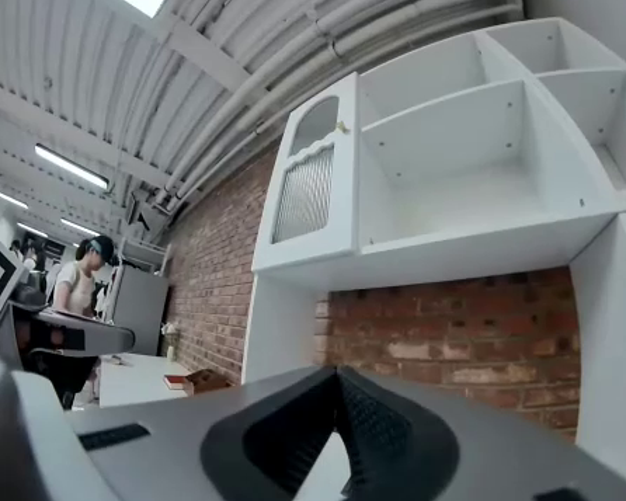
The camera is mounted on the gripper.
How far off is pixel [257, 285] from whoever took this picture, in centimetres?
Roughly 51.6 centimetres.

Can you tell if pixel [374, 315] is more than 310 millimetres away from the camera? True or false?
True.

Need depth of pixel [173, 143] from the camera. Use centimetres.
Roughly 206.1 centimetres.

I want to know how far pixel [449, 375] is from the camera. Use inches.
Roughly 15.8 inches.

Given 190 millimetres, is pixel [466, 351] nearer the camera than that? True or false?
False.

